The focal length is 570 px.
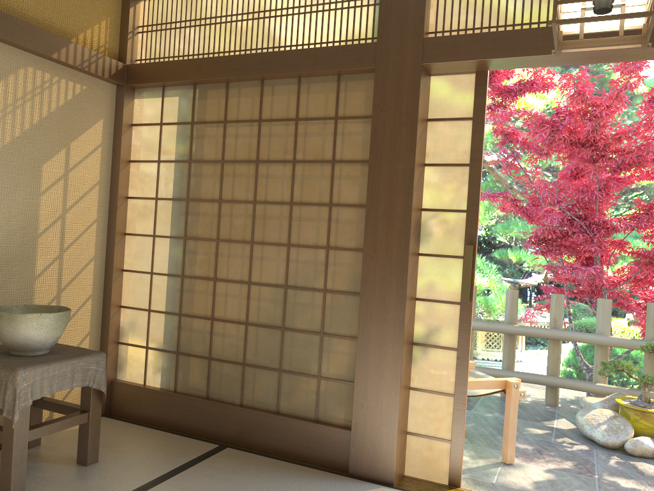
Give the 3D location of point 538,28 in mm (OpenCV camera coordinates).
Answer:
(1025, -1050, 2743)

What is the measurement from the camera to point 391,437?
300 cm

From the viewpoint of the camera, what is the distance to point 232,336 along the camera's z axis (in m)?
3.52

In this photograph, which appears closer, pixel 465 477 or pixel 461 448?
pixel 461 448

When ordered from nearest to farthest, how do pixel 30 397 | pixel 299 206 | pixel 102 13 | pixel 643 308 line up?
pixel 30 397 < pixel 299 206 < pixel 102 13 < pixel 643 308

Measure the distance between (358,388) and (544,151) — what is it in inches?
125

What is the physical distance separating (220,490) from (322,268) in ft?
4.20

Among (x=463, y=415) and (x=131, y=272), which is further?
(x=131, y=272)

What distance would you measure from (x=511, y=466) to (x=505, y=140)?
12.2 ft

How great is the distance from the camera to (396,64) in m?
3.03

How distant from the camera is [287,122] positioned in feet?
11.2

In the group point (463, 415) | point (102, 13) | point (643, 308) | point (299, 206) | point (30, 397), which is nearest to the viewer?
point (30, 397)

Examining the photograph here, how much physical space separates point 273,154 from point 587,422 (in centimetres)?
313

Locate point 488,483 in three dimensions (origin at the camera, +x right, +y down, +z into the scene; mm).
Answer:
(956, 1411, 3358)

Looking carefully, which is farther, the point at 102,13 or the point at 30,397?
the point at 102,13

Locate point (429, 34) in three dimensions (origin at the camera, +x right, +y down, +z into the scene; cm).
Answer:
(55, -114, 306)

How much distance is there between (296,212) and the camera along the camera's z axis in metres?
3.36

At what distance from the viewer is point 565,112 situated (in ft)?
16.4

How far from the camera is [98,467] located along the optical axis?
297cm

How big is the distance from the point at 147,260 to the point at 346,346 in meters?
1.53

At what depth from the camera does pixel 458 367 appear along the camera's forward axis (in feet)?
10.0

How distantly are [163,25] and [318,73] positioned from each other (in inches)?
50.0

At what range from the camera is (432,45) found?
9.71 feet
